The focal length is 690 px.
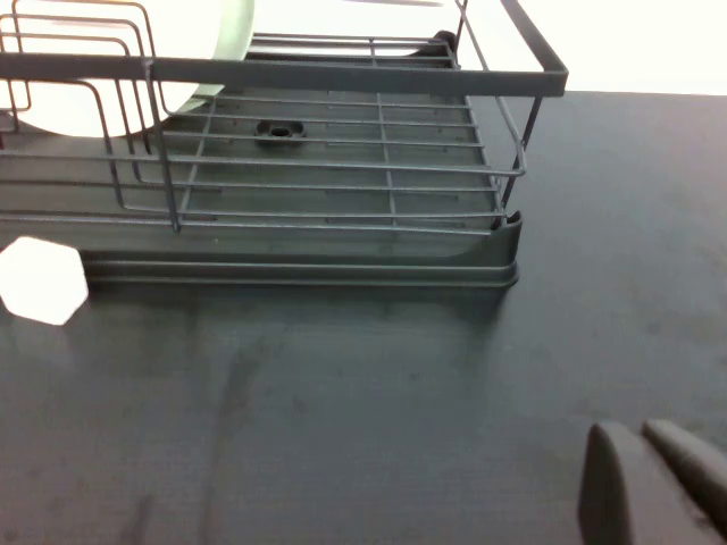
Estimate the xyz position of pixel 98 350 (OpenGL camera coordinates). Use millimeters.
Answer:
(-133, -32, -350)

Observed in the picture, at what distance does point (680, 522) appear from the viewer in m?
0.09

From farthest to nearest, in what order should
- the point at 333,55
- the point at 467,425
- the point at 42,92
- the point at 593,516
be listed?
the point at 333,55 > the point at 42,92 > the point at 467,425 > the point at 593,516

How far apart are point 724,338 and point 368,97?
32.6 centimetres

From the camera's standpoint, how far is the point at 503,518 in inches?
11.75

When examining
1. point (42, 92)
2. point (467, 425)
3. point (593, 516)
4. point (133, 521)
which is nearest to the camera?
point (593, 516)

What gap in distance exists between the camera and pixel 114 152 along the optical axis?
470 mm

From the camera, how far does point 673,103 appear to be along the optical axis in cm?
61.9

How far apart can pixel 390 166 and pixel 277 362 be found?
188 mm

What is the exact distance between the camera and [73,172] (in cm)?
45.1

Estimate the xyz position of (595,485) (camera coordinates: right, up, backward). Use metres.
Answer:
(0.037, -0.031, -0.110)

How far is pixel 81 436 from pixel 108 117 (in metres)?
0.25

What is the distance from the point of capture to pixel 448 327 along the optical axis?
0.38m

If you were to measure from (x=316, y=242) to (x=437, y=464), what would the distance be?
163 mm

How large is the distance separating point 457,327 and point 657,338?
11.3 cm

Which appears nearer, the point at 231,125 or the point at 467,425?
the point at 467,425

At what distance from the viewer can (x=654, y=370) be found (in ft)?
1.22

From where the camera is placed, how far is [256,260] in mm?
408

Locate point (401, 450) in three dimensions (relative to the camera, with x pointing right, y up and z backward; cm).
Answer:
(1.9, -7.6, -32.0)

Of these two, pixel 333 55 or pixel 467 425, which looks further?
pixel 333 55

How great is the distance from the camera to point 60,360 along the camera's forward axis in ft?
1.13

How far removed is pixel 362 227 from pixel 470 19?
321 mm

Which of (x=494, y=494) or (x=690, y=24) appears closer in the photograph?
(x=494, y=494)
